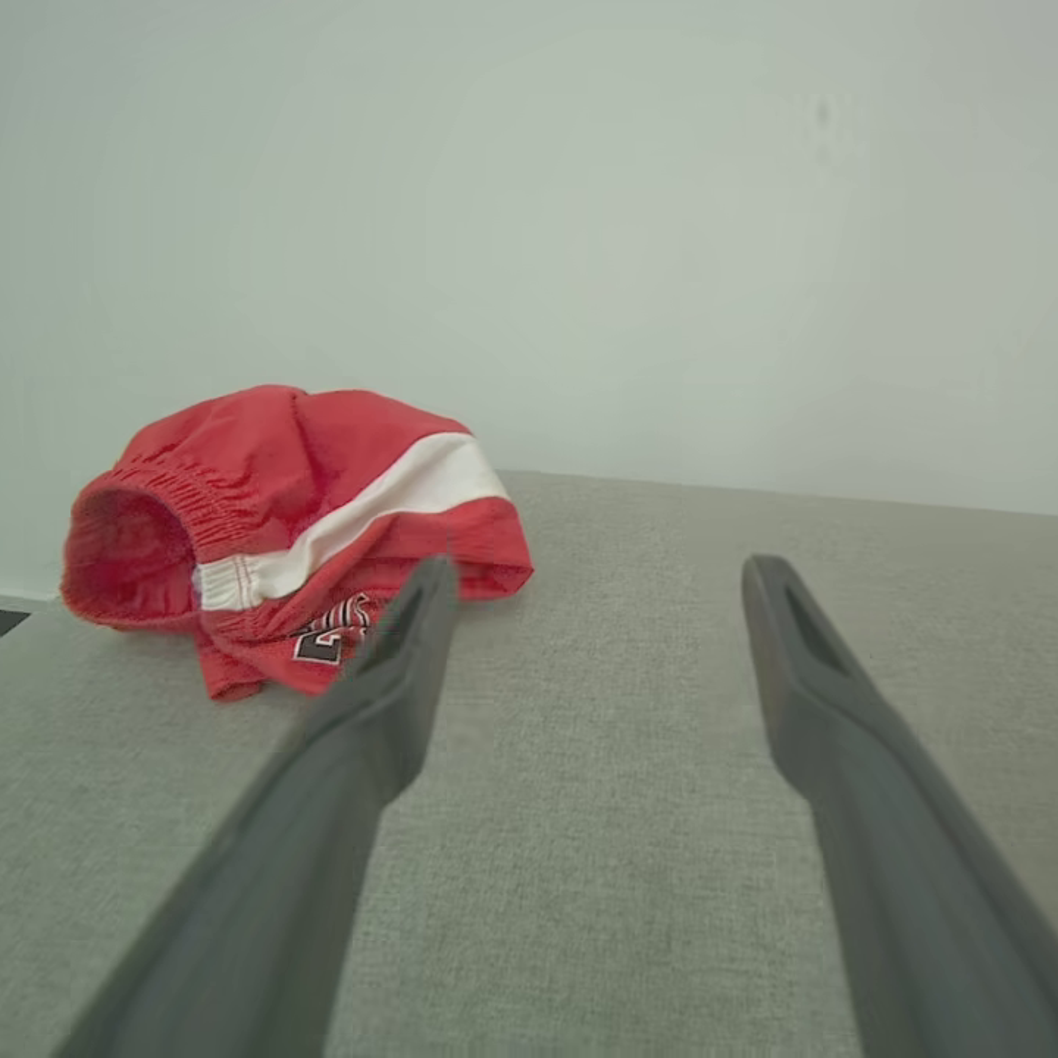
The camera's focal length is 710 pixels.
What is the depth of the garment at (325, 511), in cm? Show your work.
Physical size ≈ 17.0 cm
Endpoints: (105, 624), (472, 437)
Size in the image = √((472 - 105)² + (624 - 437)²) = 412 px
Depth = focal length · physical size / size in the image = 710 · 17.0 / 412 = 29.3 cm
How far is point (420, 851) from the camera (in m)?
0.228
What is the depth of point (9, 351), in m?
0.684
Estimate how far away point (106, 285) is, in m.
0.646
